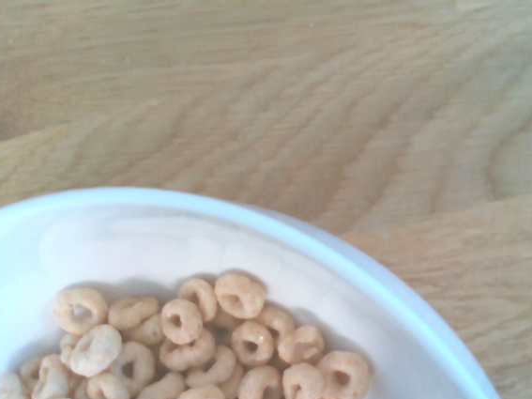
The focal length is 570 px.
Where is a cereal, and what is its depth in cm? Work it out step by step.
Pixel: (251, 338)
Edges: (252, 321), (252, 366)
Span in pixels = 366 - 321 = 45 px
Real span ≈ 1.2 cm
Depth = focal length × real span / span in pixels = 570 × 1.2 / 45 = 15.2 cm
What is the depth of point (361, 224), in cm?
15.6
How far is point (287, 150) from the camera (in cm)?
16.1
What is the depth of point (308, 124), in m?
0.16
